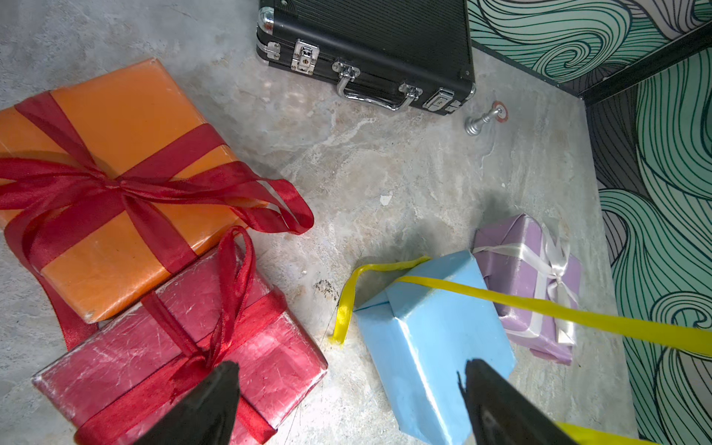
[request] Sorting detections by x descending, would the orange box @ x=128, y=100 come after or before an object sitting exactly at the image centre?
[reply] after
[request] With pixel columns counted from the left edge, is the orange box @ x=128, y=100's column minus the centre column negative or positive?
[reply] negative
